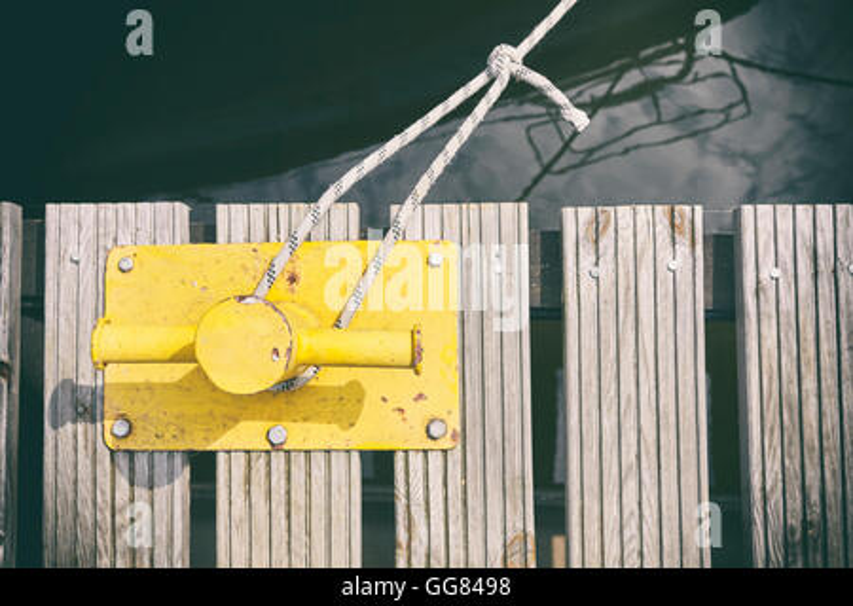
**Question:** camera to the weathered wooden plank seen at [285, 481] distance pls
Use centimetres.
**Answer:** 65.6 centimetres

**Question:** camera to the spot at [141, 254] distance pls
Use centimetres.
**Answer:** 61.1 centimetres

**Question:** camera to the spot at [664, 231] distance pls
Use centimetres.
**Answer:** 65.5 centimetres

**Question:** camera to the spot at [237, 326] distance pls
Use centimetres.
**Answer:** 48.7 centimetres

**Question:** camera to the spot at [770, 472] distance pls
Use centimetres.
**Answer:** 65.4 centimetres

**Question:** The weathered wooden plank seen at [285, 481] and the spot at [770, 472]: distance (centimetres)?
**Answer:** 49.5 centimetres

